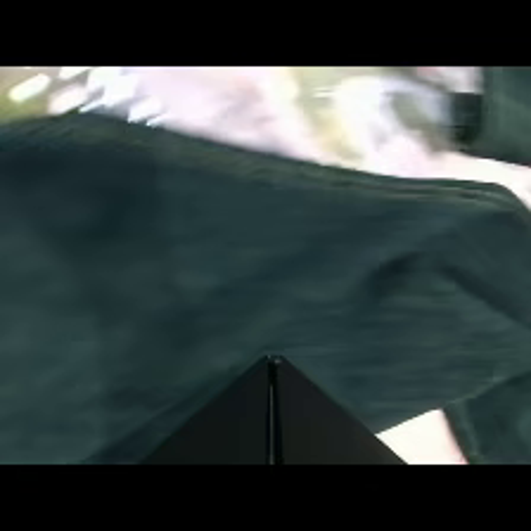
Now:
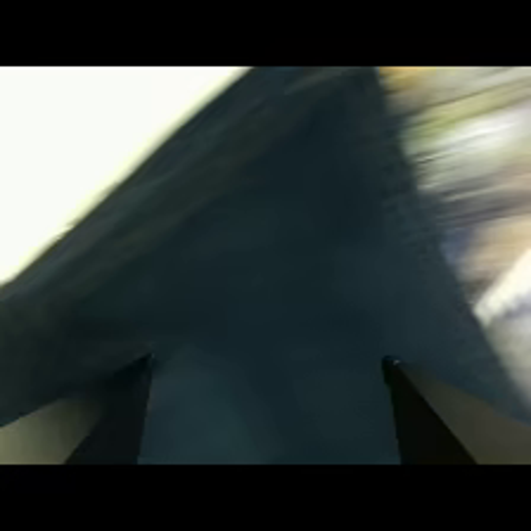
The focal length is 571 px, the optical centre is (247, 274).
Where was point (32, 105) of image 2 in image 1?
out of view
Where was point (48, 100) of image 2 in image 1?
out of view
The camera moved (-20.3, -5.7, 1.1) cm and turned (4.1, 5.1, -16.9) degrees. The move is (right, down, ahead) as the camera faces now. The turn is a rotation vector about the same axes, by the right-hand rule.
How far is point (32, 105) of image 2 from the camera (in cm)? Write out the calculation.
Same point in image 1: out of view, so can't triangulate
Depth by eye ≈ 19.3 cm
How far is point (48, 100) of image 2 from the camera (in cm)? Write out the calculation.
Same point in image 1: out of view, so can't triangulate
Depth by eye ≈ 19.5 cm
